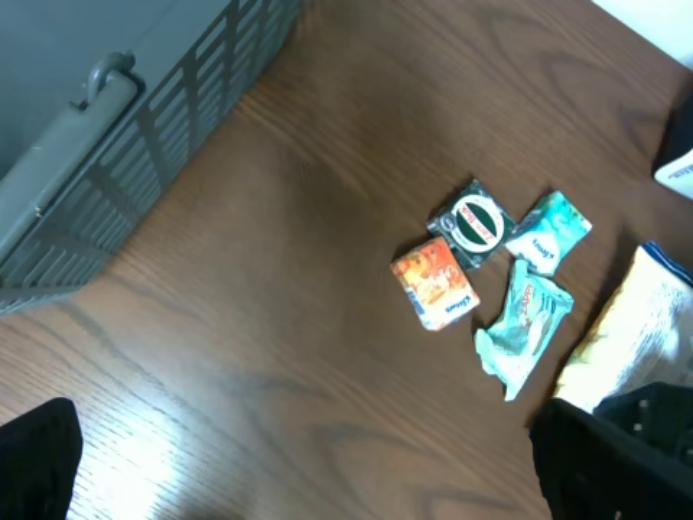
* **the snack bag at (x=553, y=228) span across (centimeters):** 7.0
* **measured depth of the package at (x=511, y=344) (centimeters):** 44.1
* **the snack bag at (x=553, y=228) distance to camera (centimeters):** 45.2
